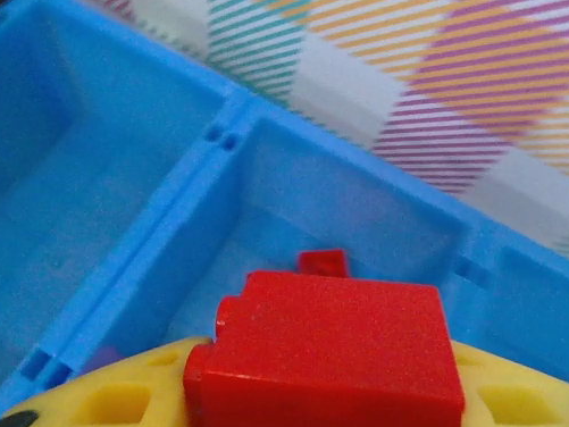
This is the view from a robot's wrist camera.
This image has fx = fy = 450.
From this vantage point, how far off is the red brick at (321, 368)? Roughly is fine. Estimated at 7 centimeters.
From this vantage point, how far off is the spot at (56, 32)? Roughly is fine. Estimated at 28 centimeters.
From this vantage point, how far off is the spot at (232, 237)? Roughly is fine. Estimated at 33 centimeters.
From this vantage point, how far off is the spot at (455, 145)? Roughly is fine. Estimated at 34 centimeters.
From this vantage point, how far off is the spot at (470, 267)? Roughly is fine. Estimated at 23 centimeters.
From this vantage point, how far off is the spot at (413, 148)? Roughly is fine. Estimated at 37 centimeters.
